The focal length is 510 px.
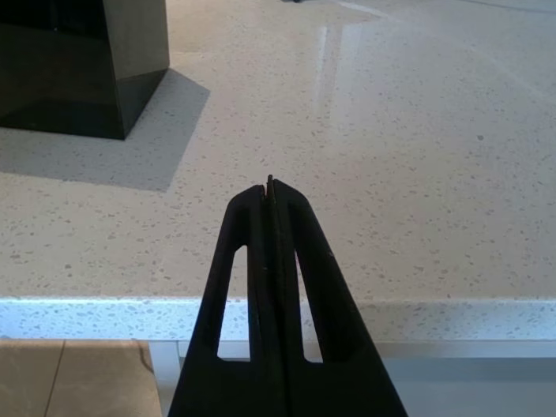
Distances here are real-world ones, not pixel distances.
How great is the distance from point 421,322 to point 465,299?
0.091 feet

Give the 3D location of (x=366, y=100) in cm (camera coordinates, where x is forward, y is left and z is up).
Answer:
(45.3, -7.6, 9.3)

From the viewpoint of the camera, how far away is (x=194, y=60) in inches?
19.38

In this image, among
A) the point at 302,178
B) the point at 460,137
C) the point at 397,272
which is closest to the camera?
the point at 397,272

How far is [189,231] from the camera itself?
31.9 cm

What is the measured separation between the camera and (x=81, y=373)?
114.3cm

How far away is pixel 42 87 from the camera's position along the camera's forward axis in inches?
14.28

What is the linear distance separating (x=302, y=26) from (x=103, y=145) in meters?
0.29

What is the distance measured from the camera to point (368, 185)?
1.203 feet

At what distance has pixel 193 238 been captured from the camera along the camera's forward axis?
315 mm

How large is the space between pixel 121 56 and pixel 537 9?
51.9 cm

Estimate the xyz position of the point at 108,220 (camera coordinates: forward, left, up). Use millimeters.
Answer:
(322, 109, -8)

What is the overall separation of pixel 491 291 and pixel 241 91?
264 mm

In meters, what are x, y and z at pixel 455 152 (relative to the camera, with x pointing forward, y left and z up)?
(0.406, -0.135, 0.043)

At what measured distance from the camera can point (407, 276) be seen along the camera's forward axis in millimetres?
308

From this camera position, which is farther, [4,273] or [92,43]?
[92,43]

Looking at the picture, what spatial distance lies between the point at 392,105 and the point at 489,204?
0.13 metres

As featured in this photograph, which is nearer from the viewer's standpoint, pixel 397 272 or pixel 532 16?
pixel 397 272

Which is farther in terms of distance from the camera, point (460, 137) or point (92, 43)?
point (460, 137)

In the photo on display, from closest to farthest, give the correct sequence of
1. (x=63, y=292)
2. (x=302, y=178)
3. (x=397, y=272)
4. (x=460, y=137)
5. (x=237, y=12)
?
(x=63, y=292), (x=397, y=272), (x=302, y=178), (x=460, y=137), (x=237, y=12)

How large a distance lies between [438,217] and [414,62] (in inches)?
8.81

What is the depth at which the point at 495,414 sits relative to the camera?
3.966 ft

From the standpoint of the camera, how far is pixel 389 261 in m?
0.32
